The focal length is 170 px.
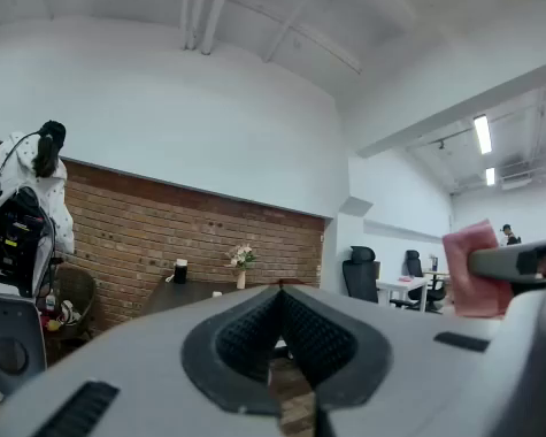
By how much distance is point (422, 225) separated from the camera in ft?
8.921

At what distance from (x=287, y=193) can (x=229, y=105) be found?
943mm

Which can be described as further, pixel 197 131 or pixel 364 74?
pixel 364 74

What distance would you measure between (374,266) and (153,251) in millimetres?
2016

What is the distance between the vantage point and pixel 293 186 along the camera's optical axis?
4.979 ft

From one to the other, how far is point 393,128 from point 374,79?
2.347 ft

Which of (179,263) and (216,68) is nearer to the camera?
(179,263)

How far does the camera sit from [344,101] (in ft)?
5.935

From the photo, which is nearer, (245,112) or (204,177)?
(204,177)

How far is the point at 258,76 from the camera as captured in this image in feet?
4.704

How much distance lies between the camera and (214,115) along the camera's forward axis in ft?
4.040

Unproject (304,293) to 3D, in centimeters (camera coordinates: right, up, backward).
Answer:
(1.8, -4.6, -10.1)

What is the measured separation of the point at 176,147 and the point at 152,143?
0.597ft

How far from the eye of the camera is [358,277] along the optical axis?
59.81 inches

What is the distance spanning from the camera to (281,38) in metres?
1.181

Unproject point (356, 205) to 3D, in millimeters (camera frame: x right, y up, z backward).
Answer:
(857, 123, -1658)

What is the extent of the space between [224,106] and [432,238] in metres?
4.701

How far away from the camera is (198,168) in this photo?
1170 millimetres

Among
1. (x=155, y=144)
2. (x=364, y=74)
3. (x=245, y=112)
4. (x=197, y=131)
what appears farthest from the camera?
(x=364, y=74)

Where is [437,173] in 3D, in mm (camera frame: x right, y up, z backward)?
(4147, 1028, -3250)

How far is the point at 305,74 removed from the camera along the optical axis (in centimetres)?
165.4

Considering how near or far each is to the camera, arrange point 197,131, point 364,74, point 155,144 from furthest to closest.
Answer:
1. point 364,74
2. point 197,131
3. point 155,144

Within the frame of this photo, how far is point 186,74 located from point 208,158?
2.807 feet
